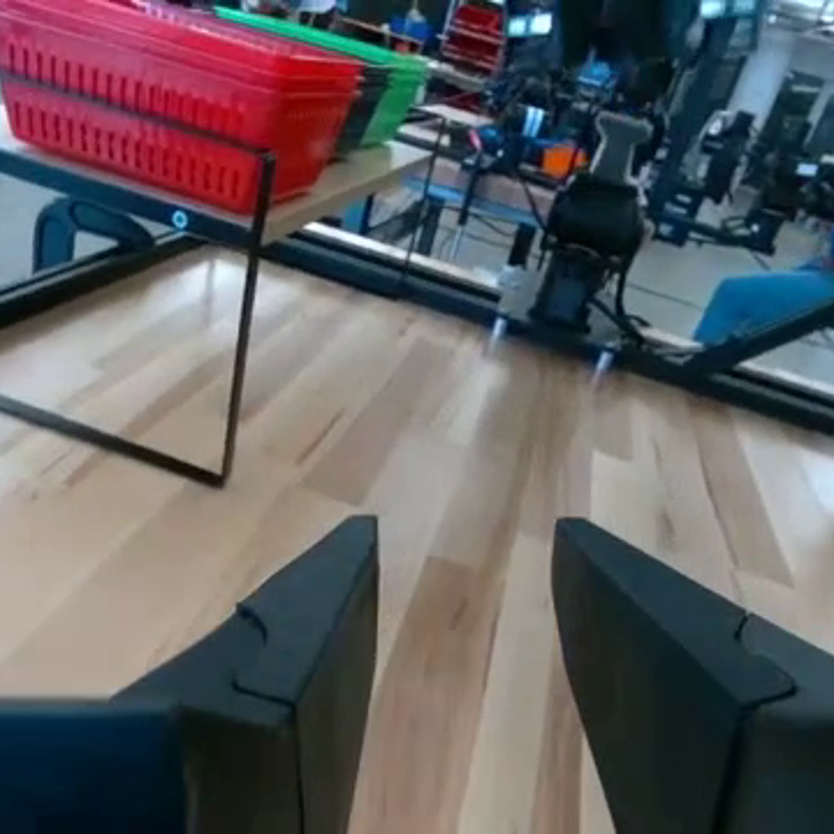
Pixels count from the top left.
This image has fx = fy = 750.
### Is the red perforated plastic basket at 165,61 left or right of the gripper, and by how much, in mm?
left: 114

